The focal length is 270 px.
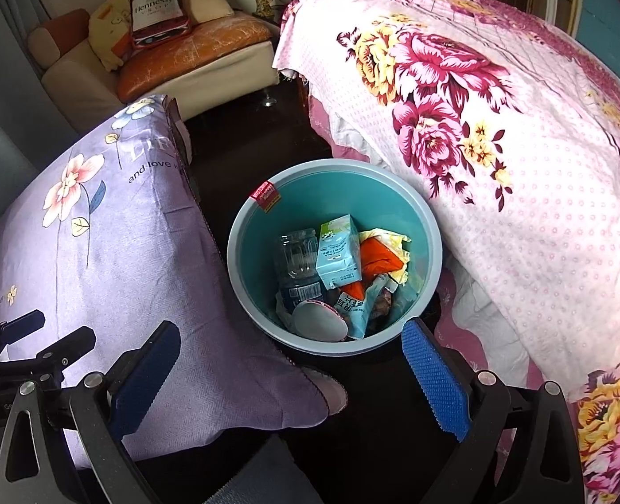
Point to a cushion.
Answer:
[157,9]

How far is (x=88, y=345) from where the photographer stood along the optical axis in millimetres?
137

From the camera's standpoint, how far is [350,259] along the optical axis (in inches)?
12.41

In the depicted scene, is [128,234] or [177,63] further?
[177,63]

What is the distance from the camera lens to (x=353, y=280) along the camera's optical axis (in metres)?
0.330

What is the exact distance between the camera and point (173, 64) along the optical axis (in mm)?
726

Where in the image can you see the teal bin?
(422, 231)

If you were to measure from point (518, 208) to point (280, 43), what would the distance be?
0.596 metres

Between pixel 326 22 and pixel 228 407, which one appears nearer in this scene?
pixel 228 407

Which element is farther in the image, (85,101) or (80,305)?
(85,101)

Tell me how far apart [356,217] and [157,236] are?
0.272m

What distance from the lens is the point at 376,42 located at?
0.302 metres

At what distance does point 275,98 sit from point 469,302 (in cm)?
120.8

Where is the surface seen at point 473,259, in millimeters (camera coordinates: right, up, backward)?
(202, -10, -292)

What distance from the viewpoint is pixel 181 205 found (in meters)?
0.286

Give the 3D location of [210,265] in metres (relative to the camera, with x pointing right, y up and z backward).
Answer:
(-0.105, -0.015, -0.275)

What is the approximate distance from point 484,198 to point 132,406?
0.339 meters

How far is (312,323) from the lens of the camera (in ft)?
1.068

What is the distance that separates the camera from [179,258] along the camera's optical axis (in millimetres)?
237
